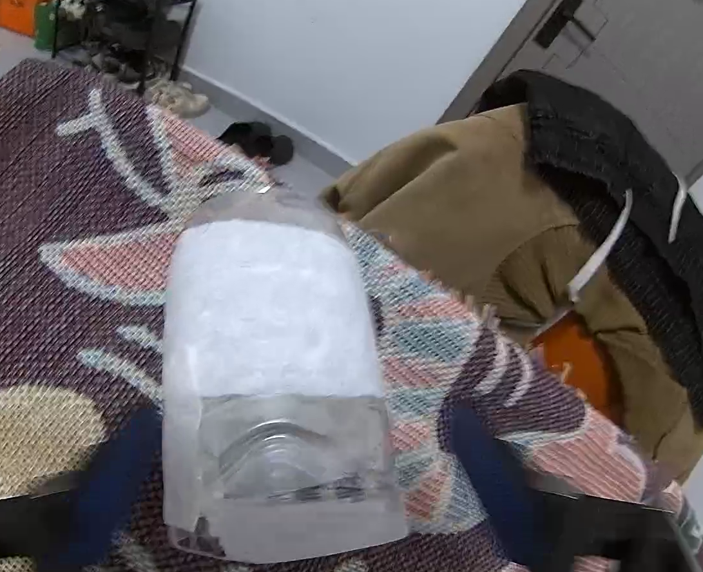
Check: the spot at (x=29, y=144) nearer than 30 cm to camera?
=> yes
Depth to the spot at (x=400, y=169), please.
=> It's about 38.6 cm away.
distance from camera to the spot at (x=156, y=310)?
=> Roughly 14.4 cm from the viewpoint.
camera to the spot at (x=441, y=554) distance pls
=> Somewhere near 14.4 cm.
